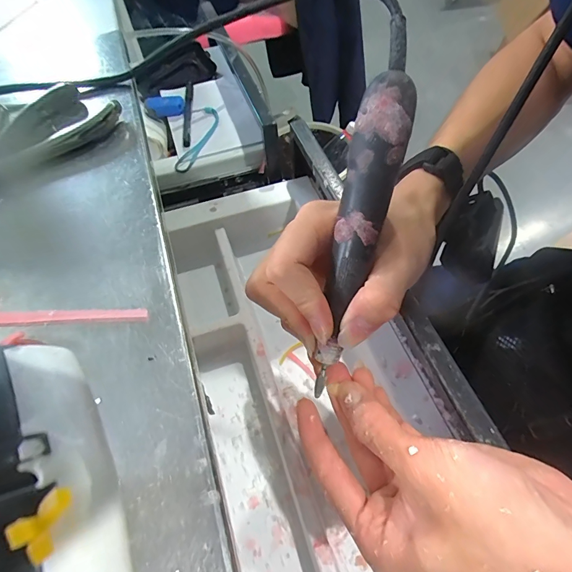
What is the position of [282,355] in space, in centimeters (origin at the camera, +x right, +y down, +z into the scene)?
(-0.3, 6.1, 32.8)

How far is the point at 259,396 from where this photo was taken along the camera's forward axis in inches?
11.98

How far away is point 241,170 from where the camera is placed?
43.6cm

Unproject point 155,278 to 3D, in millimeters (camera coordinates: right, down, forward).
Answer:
(-58, -3, 165)

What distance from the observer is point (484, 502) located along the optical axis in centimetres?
14.6

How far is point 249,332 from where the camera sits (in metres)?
0.31

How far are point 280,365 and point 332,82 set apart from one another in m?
1.05

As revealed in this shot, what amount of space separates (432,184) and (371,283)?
101 mm

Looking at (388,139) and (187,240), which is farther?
(187,240)

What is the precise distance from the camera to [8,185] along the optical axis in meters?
0.20

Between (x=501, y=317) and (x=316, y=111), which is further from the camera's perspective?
(x=316, y=111)

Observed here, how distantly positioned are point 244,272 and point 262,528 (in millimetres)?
231

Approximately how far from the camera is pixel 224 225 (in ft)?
1.25

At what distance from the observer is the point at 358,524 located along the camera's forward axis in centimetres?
18.0

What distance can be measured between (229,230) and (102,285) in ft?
0.75

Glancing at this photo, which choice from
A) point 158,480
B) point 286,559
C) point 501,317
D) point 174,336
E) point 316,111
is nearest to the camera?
point 158,480

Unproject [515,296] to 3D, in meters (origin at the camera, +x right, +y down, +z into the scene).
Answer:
(0.213, 0.009, 0.344)

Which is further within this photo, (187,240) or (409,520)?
(187,240)

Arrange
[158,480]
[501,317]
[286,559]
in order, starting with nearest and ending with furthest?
[158,480] < [286,559] < [501,317]

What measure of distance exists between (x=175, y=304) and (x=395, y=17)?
171 mm

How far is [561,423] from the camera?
0.27 metres

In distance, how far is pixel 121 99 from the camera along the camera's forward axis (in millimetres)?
245

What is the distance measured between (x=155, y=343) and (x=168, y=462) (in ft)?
0.15
